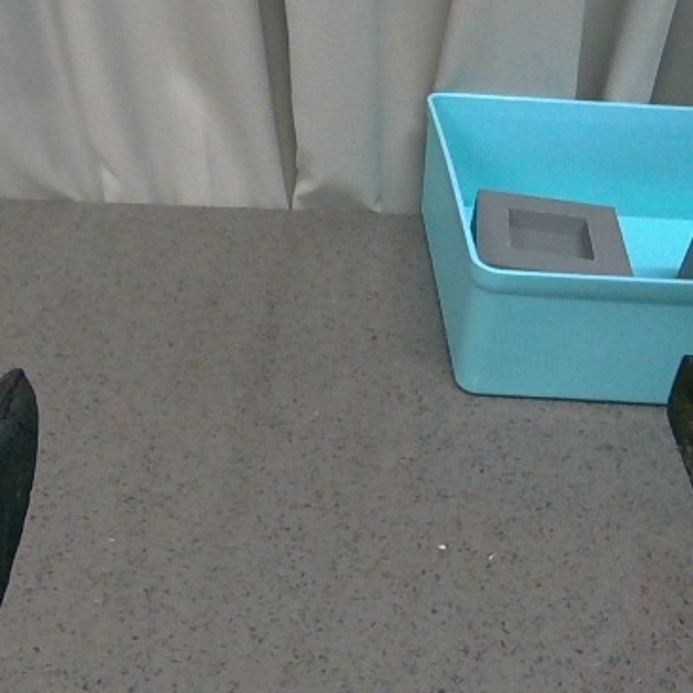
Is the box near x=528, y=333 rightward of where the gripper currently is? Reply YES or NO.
YES
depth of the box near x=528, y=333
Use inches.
16.9 inches
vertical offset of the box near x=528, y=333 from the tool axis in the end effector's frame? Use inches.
down: 7.5 inches
